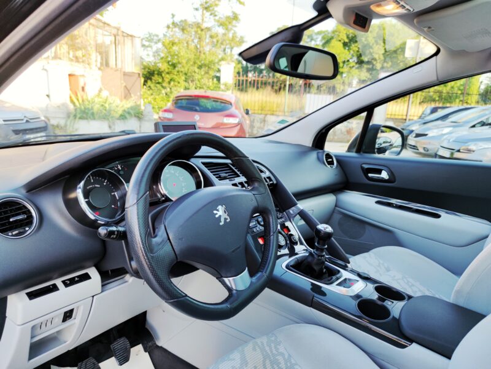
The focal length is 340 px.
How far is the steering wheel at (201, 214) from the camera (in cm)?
69.8
